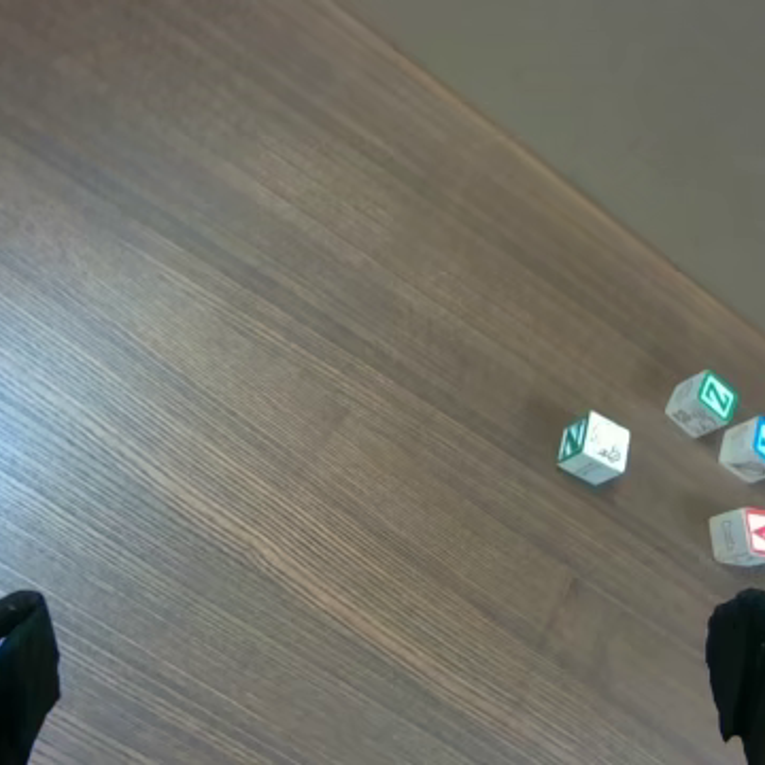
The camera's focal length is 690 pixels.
If the image were rotated 180 degrees, which side would the picture cube at pixel (702, 404) be on, right or left?
A: left
B: right
A
Would the picture cube at pixel (702, 404) be cut away before the middle if you cropped the photo bit by bit from its left side?
A: yes
B: no
B
